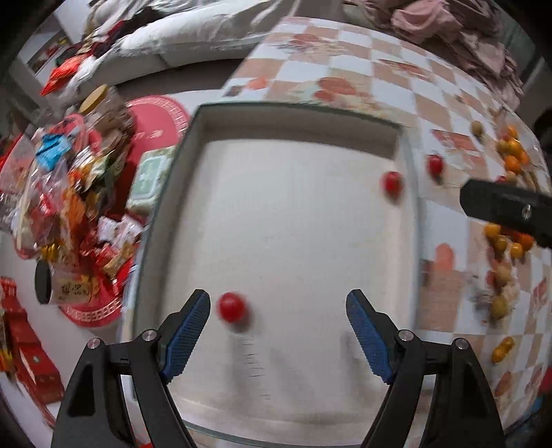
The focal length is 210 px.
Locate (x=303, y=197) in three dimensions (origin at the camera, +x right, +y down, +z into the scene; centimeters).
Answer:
(2.2, -3.3, 18.2)

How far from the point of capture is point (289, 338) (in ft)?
0.500

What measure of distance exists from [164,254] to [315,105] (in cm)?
19.3

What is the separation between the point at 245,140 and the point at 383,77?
0.242 meters

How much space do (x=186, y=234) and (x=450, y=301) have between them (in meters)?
0.263

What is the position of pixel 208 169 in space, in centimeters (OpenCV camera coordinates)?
(-6.9, -6.6, 19.6)

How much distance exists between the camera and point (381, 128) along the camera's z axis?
0.565 ft

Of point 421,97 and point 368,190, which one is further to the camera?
point 421,97

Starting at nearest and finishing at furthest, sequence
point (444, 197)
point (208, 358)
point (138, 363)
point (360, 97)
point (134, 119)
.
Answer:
point (138, 363) → point (208, 358) → point (444, 197) → point (360, 97) → point (134, 119)

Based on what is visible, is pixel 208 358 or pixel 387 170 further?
pixel 387 170

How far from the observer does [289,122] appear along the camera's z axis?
0.195 metres

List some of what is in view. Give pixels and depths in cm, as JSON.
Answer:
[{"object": "white-lined tray", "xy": [193, 137], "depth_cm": 17.7}]

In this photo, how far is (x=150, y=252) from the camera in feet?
0.484

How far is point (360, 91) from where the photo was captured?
0.716ft

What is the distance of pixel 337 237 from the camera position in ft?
0.562

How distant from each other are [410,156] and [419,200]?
0.045 metres

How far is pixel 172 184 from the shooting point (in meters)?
0.163

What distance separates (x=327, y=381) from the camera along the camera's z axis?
0.142 meters
